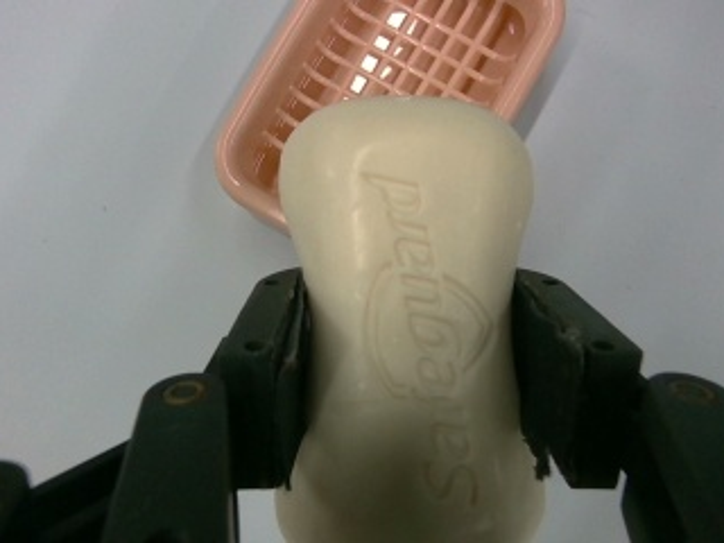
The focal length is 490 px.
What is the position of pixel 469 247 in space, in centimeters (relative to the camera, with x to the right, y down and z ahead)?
(1.9, -0.4, 8.6)

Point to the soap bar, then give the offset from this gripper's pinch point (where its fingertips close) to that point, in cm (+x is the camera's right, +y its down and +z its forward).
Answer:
[408, 306], offset (-0.3, -0.2, -2.9)

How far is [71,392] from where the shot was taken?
203mm

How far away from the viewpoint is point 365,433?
8.2 centimetres

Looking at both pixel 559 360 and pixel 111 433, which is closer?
pixel 559 360

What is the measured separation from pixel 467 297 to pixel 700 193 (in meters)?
0.162

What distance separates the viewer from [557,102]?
0.198 m

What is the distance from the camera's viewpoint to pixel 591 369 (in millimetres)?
70

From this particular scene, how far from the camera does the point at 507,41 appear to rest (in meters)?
0.187

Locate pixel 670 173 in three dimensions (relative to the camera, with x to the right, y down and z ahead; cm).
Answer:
(12.3, -3.9, 19.3)

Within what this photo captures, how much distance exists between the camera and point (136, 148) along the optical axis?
20.7cm

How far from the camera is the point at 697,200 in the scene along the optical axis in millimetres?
192

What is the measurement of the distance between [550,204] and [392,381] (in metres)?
0.142

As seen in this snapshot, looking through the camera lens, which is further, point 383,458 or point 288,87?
point 288,87

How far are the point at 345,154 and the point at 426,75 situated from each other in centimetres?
11.8

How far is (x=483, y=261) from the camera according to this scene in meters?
0.087

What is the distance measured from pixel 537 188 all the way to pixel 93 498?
0.595 ft
